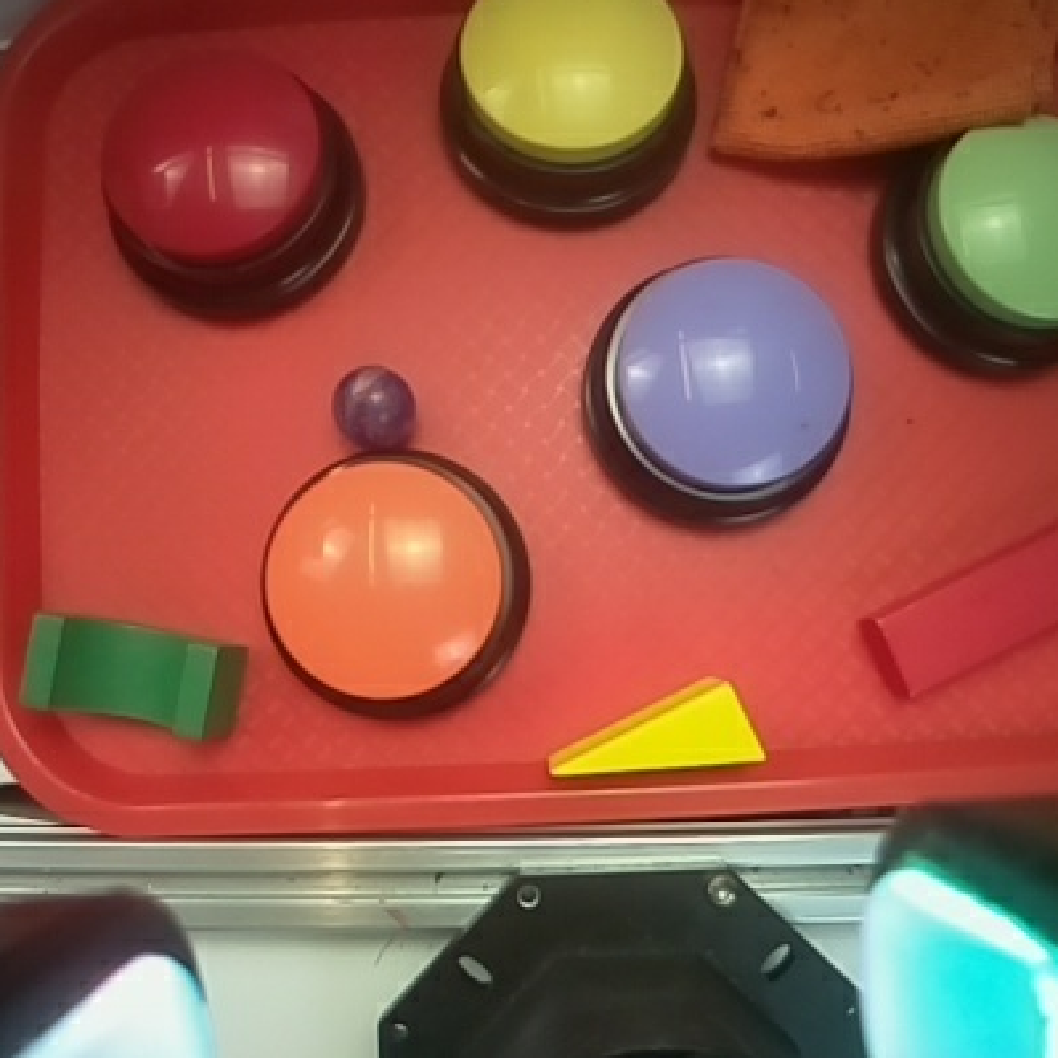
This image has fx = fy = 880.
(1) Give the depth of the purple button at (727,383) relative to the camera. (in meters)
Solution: ~0.260 meters
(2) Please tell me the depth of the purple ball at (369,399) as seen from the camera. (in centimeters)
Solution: ~26.7 centimeters
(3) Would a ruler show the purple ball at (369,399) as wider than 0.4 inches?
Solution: Yes
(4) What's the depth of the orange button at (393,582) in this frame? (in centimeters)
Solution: ~25.7 centimeters
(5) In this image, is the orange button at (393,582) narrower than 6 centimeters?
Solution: No
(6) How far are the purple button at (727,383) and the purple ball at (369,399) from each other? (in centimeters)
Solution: ~10.8 centimeters
